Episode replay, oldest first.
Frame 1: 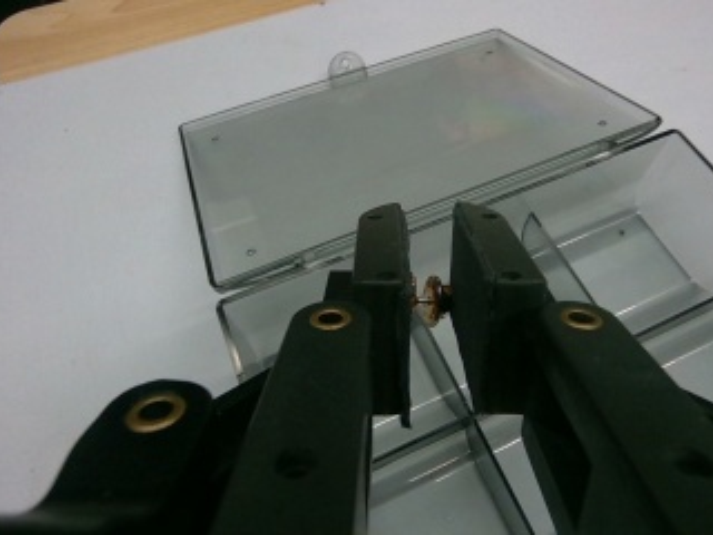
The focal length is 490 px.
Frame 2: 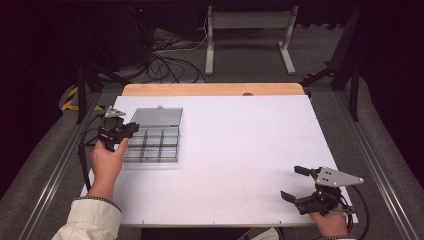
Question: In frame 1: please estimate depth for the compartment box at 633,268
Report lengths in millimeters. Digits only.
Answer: 200

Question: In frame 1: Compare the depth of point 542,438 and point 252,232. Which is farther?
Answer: point 252,232

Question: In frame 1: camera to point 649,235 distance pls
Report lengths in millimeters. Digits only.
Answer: 206

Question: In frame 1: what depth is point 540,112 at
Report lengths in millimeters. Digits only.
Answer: 250

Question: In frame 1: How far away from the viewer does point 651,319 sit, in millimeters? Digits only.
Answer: 188

